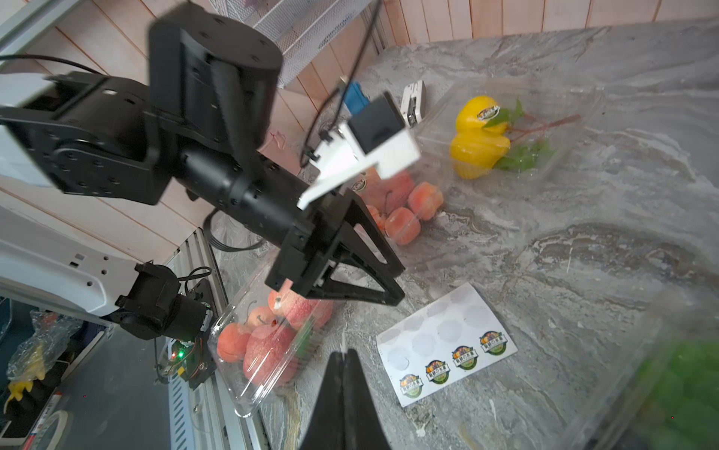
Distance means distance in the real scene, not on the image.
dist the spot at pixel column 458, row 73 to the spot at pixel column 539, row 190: 318 mm
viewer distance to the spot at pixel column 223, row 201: 190 mm
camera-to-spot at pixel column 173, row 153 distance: 178 mm
